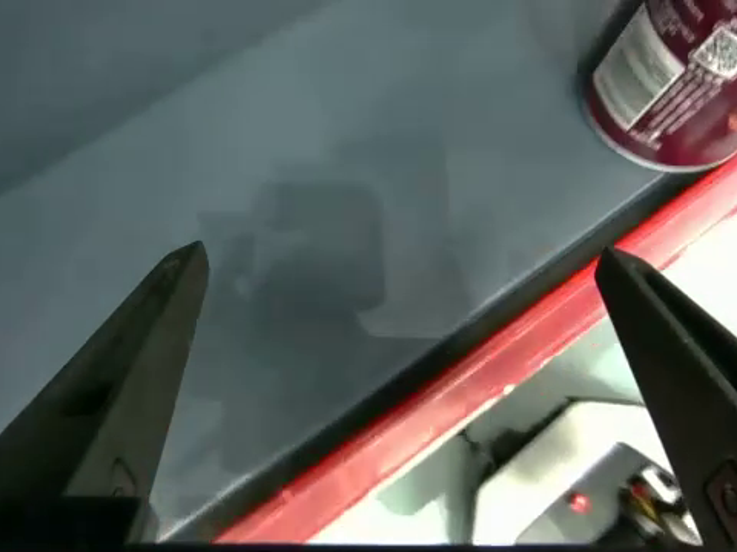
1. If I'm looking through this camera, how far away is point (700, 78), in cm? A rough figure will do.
15 centimeters
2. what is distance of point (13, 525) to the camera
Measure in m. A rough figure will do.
0.06 meters
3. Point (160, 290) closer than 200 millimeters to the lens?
Yes
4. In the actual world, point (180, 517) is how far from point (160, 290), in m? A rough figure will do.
0.09 meters
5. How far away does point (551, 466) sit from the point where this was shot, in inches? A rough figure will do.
33 inches
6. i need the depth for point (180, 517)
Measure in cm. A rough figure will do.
15 centimeters
